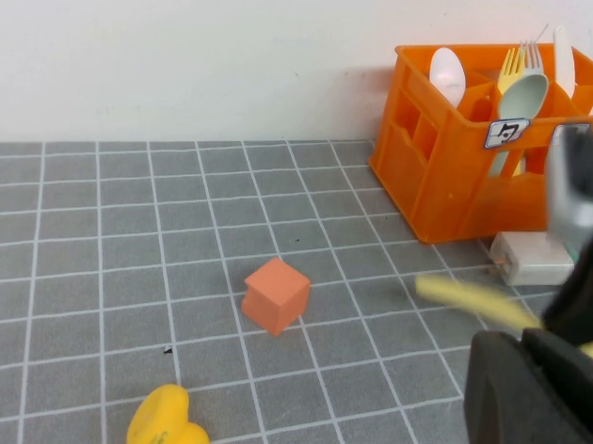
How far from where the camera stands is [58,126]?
1.991 ft

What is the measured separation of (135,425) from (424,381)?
213 mm

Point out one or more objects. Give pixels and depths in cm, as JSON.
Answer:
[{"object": "duck", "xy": [170, 421], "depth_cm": 33.9}]

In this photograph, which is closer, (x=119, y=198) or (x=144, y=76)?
(x=119, y=198)

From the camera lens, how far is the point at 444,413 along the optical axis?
41.4 centimetres

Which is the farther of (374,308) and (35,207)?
(35,207)

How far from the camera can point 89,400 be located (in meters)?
0.39

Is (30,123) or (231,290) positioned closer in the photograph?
(231,290)

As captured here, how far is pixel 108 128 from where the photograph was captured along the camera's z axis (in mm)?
620

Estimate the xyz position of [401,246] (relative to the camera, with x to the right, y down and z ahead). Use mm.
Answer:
(102, 24, 551)

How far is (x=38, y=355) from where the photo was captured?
1.336 ft

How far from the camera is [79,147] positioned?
0.61m

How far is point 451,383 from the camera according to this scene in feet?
1.43

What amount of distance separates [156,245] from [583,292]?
0.34 m

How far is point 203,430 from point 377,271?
0.22 meters

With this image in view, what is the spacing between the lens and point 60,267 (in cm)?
47.4

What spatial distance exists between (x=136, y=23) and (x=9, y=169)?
0.624 ft

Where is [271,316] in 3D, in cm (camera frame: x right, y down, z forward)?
(-1.9, 7.3, 43.6)
